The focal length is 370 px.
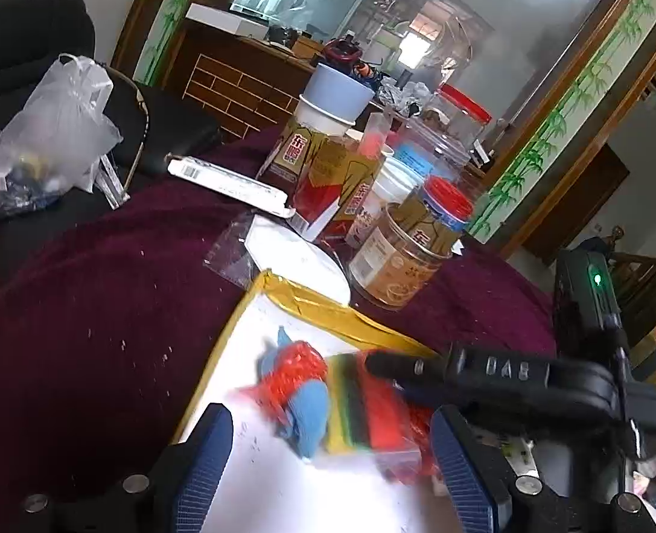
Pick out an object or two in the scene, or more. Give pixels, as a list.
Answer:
- clear plastic bag [59, 136]

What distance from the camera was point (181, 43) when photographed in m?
1.079

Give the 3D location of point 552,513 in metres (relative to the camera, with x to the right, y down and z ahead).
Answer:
(0.049, 0.051, 0.055)

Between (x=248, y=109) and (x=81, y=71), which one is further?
(x=248, y=109)

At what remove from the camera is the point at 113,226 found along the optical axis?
0.254 meters

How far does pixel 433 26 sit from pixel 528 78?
39.6 cm

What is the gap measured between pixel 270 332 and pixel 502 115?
1311 mm

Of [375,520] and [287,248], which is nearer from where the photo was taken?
[375,520]

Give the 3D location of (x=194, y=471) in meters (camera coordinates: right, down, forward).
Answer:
(-0.034, 0.050, 0.077)

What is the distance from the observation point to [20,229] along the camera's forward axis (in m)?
0.557

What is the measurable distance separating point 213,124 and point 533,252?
181.40 inches

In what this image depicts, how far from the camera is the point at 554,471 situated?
136 mm

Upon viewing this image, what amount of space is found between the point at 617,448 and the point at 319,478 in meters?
0.167

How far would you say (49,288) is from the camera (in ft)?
0.622

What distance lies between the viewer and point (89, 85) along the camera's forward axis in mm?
715

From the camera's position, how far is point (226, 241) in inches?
12.52

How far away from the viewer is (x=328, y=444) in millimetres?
204

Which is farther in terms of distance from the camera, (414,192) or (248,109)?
(248,109)
